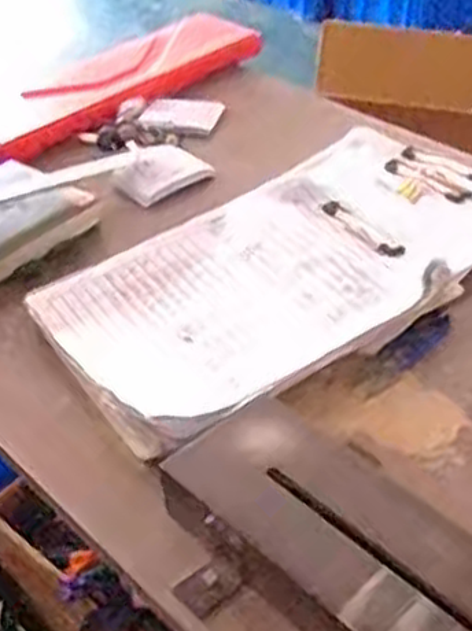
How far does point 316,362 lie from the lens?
68.0 centimetres

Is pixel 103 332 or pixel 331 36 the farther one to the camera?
pixel 331 36

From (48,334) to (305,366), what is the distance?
207mm

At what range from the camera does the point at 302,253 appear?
777 millimetres

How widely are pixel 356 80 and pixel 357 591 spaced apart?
1.247 metres

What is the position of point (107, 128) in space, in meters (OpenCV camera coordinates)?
(-0.145, -0.210, 1.007)

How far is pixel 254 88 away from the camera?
110.3 centimetres

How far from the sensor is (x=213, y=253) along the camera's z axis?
2.577ft

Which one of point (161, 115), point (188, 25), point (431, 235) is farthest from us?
point (188, 25)

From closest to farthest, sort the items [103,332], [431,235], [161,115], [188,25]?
[103,332] → [431,235] → [161,115] → [188,25]

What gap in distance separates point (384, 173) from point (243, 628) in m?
0.498

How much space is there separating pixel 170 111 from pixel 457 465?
1.853ft

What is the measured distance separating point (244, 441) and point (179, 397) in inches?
3.18

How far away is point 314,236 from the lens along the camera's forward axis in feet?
2.623

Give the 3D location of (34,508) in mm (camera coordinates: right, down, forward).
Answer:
(-262, 252, 1140)

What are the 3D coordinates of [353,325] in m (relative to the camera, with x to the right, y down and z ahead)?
(0.091, 0.008, 0.708)

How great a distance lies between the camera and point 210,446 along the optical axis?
1.913 feet

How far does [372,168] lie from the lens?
899mm

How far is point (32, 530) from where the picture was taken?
113.0cm

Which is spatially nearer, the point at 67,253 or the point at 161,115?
the point at 67,253

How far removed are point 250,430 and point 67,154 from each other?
1.649 ft

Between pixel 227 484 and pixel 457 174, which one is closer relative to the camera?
pixel 227 484

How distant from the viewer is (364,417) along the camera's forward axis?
674mm
